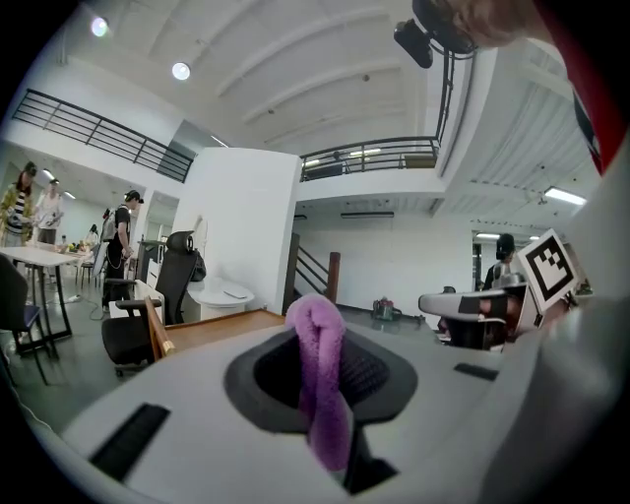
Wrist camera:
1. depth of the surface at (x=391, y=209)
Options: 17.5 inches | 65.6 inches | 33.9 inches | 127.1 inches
127.1 inches
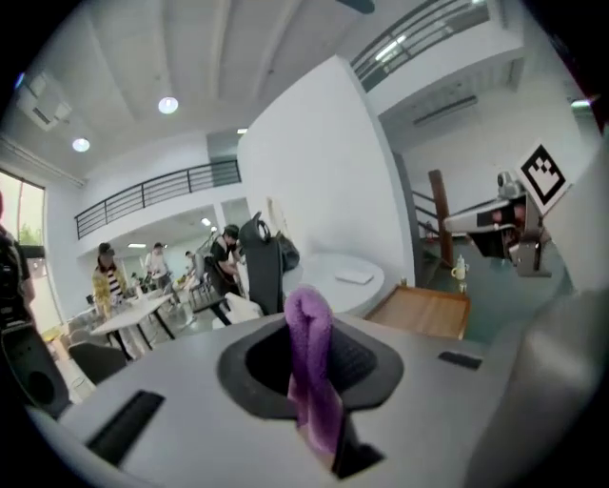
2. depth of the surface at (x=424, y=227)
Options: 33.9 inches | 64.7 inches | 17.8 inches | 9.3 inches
64.7 inches
